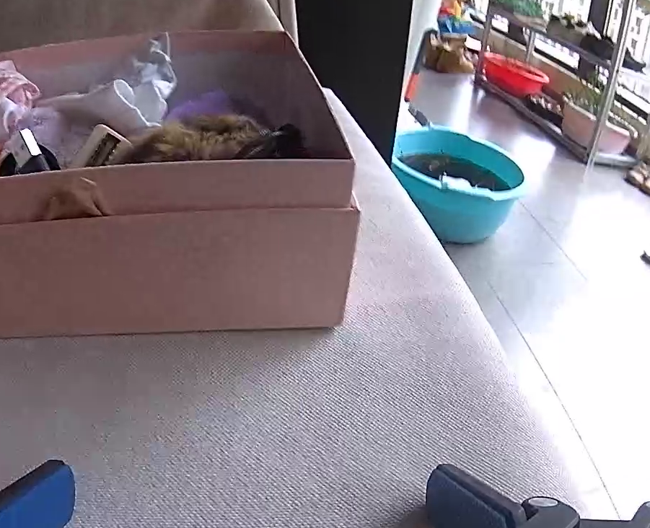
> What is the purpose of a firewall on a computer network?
Blocking unauthorised network traffic
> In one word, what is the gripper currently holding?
Nothing
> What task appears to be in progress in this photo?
Possibly putting items into or taking them out of a box
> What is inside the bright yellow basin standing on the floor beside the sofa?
The basin beside the sofa is turquoise rather than yellow, and it holds something dark.
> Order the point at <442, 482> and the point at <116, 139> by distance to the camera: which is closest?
The point at <442, 482> is closest.
